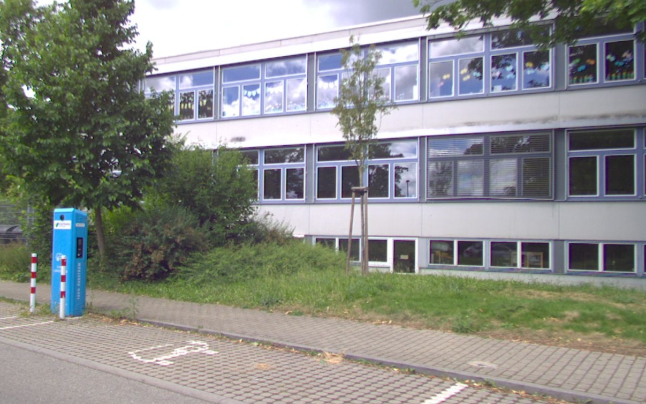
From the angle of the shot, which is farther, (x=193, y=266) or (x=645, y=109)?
(x=645, y=109)

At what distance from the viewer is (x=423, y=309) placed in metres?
8.44

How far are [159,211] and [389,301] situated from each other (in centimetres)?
725

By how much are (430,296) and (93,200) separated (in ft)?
24.5

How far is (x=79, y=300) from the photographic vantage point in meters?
8.33

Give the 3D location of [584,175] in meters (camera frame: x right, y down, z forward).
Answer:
(12.06, -1.17, 27.28)

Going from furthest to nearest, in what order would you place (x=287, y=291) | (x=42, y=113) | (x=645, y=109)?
1. (x=645, y=109)
2. (x=42, y=113)
3. (x=287, y=291)

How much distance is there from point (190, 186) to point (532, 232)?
12.7 m

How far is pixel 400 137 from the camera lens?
22065 mm

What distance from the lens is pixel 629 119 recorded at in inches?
781

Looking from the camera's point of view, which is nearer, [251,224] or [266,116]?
[251,224]

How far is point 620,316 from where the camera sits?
24.3ft

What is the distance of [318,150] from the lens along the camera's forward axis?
77.4ft

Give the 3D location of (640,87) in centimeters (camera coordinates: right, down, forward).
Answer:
(1052, -373, 1994)

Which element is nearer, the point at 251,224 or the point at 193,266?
the point at 193,266

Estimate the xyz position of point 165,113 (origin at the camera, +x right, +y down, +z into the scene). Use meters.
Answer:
(-3.88, -2.12, 12.75)

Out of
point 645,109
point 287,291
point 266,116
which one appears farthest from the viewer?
point 266,116

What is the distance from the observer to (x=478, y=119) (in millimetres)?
21386

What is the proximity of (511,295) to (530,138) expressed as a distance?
1281 cm

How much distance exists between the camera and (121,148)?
1246cm

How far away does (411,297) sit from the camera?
9513mm

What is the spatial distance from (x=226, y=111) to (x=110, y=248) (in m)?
14.6

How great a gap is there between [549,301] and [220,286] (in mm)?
6012
